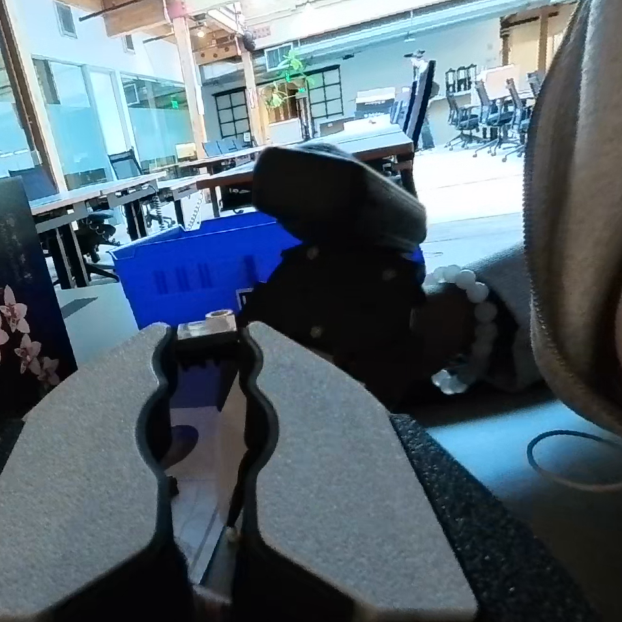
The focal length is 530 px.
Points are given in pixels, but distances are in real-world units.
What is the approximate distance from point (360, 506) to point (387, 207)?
0.545 ft

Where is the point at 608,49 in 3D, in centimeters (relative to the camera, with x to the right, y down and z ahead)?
(9.5, -8.5, 21.0)

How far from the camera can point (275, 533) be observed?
71mm

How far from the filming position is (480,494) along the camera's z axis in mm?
83

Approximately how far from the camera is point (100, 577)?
60 millimetres

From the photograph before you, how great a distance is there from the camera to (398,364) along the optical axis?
25.1 centimetres

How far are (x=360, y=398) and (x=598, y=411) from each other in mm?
166

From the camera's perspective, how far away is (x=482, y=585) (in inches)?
2.69

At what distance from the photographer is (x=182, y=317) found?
0.519 meters

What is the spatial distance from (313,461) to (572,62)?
0.205m

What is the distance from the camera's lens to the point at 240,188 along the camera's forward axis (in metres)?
1.993

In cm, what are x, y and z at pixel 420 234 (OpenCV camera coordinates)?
(5.0, -3.6, 27.9)

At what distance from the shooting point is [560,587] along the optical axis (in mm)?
70

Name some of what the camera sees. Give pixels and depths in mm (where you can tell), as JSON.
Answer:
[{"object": "small brick", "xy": [208, 334], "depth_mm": 129}, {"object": "blue bin", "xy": [193, 273], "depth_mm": 500}, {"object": "white bead bracelet", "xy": [478, 297]}]
